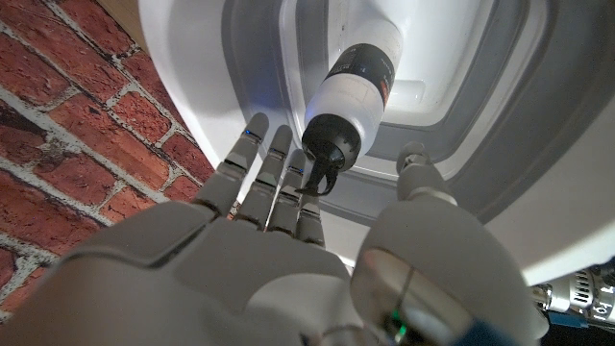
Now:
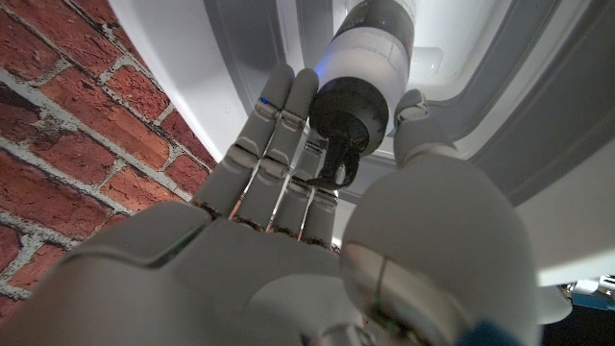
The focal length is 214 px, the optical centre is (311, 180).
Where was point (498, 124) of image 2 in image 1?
[474, 147]
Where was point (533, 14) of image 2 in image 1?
[495, 58]
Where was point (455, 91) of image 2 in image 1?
[438, 118]
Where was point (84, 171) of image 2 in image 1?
[84, 192]
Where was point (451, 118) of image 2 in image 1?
[434, 142]
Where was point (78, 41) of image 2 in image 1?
[88, 70]
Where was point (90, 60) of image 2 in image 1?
[98, 87]
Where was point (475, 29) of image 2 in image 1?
[450, 66]
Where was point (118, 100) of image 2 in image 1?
[122, 124]
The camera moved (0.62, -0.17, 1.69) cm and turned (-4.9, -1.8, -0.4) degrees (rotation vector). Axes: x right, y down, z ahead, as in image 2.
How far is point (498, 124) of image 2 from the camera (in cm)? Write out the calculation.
Same point in image 1: (474, 147)
Lens distortion: small
Without the rotation = (474, 147) rotated by (4.9, 1.8, 0.4) degrees = (488, 128)
Disparity in x = 488 - 498 = -10 px
Pixels from centre = 488 - 311 = 177 px
Depth = (focal length * move right - pixels from centre * move ahead) / disparity = (214 * 0.62 - 177 * 1.69) / (-10) = (132.68 - 299.13) / (-10) = -166.45 / (-10) = 16.6 cm
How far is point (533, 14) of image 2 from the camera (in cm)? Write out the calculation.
Same point in image 1: (495, 58)
Lens distortion: small, but non-square pixels can throw off triangulation
Depth by eye ~ 14.8 cm
